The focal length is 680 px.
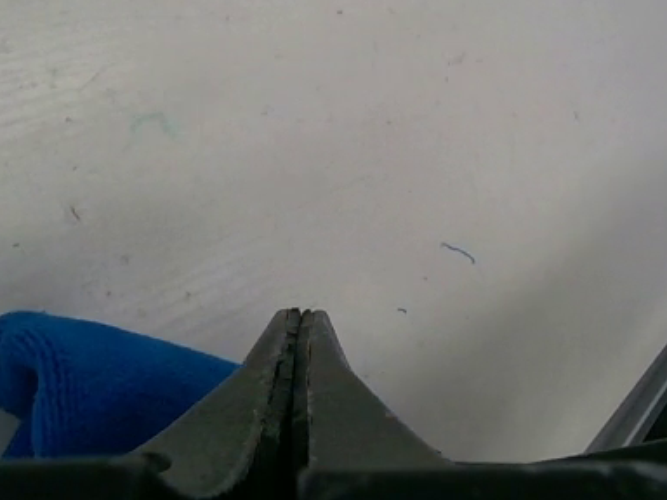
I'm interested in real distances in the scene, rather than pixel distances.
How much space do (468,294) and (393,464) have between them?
23.7 centimetres

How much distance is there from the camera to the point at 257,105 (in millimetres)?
234

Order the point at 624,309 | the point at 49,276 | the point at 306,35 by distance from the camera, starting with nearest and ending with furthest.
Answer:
the point at 49,276
the point at 306,35
the point at 624,309

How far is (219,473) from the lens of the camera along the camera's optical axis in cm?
6.9

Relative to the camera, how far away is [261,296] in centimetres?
23.1

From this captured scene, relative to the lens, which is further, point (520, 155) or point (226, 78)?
point (520, 155)

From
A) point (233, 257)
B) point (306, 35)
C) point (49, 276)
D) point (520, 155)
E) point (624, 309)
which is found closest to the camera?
point (49, 276)

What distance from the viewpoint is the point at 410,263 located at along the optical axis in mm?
280

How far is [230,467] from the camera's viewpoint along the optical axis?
0.233 feet

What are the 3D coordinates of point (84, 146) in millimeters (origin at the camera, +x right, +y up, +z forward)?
(-72, 30, 193)

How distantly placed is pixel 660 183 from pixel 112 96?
37.6 centimetres

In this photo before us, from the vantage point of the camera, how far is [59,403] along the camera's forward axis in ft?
0.52

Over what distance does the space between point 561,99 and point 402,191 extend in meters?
0.14

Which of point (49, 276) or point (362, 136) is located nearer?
point (49, 276)

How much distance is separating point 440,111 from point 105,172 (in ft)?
0.52

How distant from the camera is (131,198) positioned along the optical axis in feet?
0.66

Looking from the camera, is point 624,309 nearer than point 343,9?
No

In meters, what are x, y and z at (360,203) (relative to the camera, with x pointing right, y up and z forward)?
(0.010, 0.018, 0.264)

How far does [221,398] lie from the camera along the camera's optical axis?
9.6 cm

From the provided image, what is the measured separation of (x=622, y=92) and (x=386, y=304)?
0.25 meters

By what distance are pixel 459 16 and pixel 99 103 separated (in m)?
0.18

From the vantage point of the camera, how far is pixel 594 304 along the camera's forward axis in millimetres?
379

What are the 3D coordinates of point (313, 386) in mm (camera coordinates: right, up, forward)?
(-3, -20, 100)
